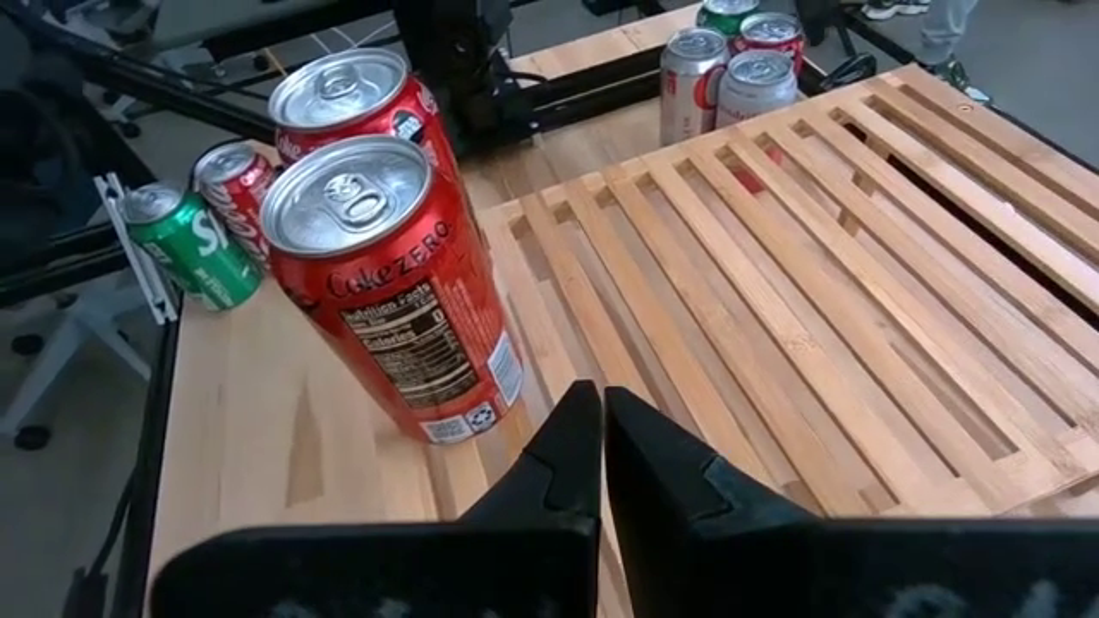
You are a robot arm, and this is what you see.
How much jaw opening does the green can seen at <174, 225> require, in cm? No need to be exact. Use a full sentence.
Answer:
For the green can seen at <174, 225>, the width is 6 centimeters.
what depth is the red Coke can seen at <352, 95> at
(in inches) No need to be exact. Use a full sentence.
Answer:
The red Coke can seen at <352, 95> has a depth from the camera of 8 inches.
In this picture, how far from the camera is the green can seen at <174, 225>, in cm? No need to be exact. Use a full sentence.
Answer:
From the lens, the green can seen at <174, 225> is about 48 centimeters away.
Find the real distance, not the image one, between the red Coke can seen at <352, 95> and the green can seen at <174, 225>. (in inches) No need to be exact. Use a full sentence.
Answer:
The distance of the red Coke can seen at <352, 95> from the green can seen at <174, 225> is about 15 inches.
